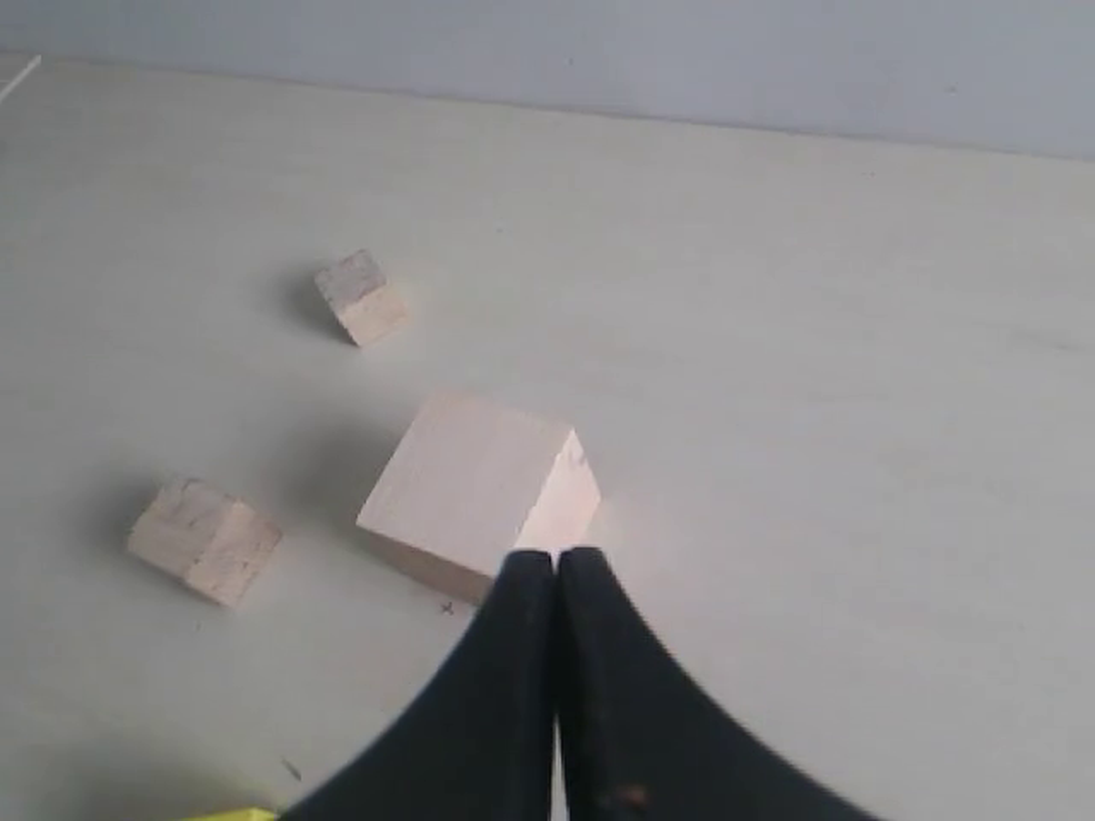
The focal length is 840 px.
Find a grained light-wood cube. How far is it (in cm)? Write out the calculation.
Position in the image: (199, 534)
Endpoints: (150, 505), (259, 570)
Size in pixels = √((259 − 150)² + (570 − 505)²) = 127 px
Actual size ≈ 6.8 cm
Depth = focal length × actual size / size in pixels = 840 × 6.8 / 127 = 45.0 cm
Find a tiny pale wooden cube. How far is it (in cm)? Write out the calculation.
Position in the image: (355, 289)
Endpoints: (339, 263), (385, 333)
Size in pixels = √((385 − 339)² + (333 − 263)²) = 84 px
Actual size ≈ 5.4 cm
Depth = focal length × actual size / size in pixels = 840 × 5.4 / 84 = 54.0 cm
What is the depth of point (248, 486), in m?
0.517
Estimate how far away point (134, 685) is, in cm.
46.1
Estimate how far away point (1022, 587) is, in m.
0.391
